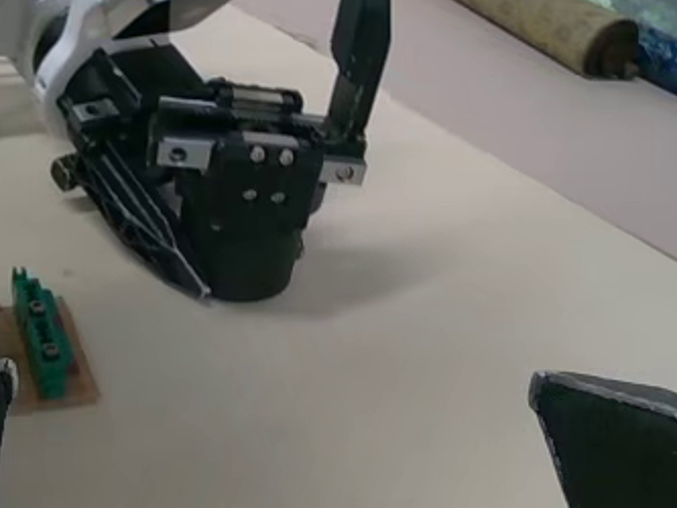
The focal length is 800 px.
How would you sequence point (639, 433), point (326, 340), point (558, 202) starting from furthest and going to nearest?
1. point (558, 202)
2. point (326, 340)
3. point (639, 433)

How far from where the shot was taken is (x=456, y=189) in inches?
15.92

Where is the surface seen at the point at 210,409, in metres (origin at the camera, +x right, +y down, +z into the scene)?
(-0.040, 0.048, 0.241)

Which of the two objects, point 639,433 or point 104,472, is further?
point 104,472

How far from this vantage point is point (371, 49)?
0.272m

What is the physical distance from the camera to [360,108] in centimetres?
28.1

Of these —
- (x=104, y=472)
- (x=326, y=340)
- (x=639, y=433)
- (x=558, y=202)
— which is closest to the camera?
(x=639, y=433)

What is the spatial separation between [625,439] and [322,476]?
0.152 m

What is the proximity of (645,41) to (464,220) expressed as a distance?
0.312 metres

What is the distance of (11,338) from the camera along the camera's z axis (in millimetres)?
242

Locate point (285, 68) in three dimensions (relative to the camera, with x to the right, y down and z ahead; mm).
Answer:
(-33, -110, 481)

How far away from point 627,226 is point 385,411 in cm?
21.2

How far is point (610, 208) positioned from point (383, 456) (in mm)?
241

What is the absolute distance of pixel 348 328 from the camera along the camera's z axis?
0.963 feet

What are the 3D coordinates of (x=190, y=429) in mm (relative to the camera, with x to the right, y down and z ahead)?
(-44, 53, 231)

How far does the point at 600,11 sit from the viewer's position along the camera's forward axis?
60.0 cm

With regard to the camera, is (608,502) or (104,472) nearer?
(608,502)

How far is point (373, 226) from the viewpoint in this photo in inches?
14.05

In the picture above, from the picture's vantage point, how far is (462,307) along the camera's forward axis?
320 millimetres

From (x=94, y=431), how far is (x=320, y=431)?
0.069 metres

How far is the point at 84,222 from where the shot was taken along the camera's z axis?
0.309 metres

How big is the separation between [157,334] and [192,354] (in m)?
0.015

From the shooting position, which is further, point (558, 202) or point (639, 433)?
point (558, 202)
